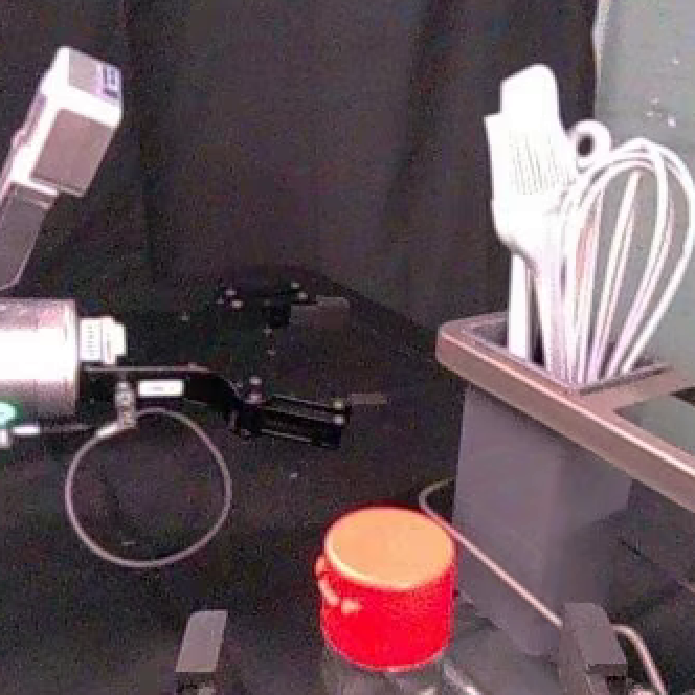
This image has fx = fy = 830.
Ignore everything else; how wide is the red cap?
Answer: about 1.1 in
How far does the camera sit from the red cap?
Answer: about 6.7 in
